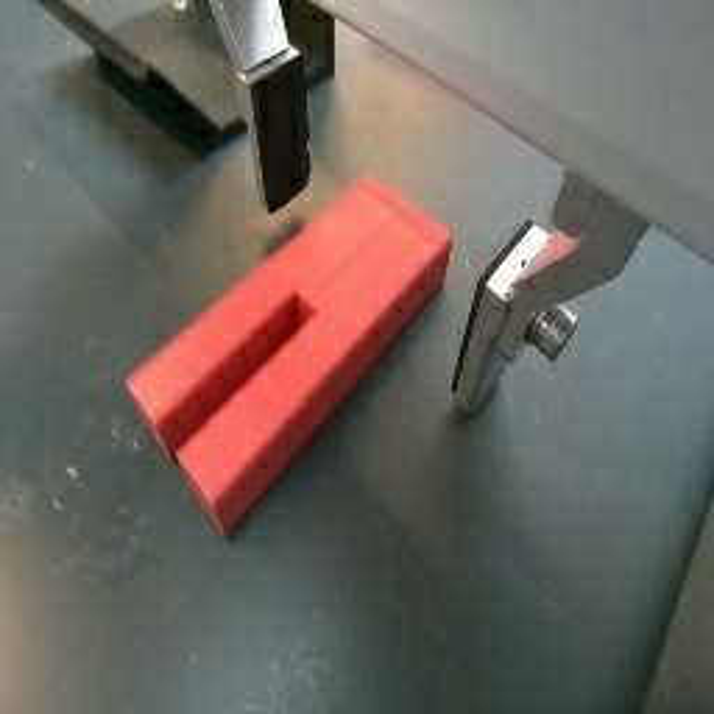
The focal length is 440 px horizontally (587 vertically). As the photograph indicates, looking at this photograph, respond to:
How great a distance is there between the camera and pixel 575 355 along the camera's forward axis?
0.464 feet

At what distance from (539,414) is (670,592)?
0.147 ft

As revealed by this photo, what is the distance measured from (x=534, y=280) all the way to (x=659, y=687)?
0.067 metres

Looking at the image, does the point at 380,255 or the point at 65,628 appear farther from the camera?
the point at 380,255

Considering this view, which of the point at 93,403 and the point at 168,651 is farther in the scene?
the point at 93,403

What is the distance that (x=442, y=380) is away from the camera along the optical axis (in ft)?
0.449

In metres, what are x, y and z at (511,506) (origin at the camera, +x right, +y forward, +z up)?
(0.044, 0.117, -0.030)

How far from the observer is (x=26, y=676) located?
9.7 cm

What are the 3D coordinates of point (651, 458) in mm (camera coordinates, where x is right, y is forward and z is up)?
(87, 123, -22)

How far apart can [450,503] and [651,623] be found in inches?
1.96

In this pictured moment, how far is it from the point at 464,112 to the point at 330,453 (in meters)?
0.160

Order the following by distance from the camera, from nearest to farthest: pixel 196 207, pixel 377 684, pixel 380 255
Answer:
1. pixel 377 684
2. pixel 380 255
3. pixel 196 207

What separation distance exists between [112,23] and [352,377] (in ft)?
0.863

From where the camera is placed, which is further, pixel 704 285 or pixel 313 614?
pixel 704 285

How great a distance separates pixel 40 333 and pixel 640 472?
0.191 metres

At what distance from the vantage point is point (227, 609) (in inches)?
4.09

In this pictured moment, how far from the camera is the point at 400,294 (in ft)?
0.444

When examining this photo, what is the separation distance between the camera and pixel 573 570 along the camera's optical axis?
0.108m

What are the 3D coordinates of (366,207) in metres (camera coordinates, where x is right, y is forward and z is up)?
(0.006, 0.155, 0.040)

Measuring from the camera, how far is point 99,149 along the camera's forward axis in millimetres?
203

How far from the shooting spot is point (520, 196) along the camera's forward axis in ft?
0.604

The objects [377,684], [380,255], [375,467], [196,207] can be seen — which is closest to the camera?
[377,684]

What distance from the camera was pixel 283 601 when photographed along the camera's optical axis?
105mm
